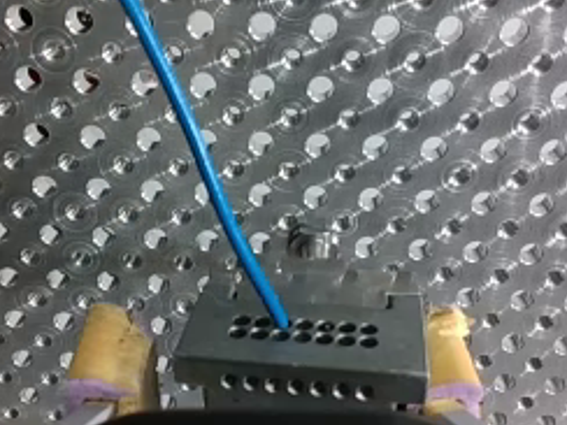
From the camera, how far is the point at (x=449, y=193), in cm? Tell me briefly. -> Close to 26.2 cm.
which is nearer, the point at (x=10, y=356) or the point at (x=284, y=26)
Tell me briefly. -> the point at (x=284, y=26)
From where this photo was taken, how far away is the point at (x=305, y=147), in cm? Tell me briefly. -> It's 25.6 cm away.
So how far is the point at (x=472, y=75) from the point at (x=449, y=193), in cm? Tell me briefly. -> About 4.5 cm, straight-line.
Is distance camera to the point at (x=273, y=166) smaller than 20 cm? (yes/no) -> No.
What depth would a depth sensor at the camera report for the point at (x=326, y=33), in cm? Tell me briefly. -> 23.7 cm.
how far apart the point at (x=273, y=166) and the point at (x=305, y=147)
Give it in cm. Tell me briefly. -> I get 1.4 cm.
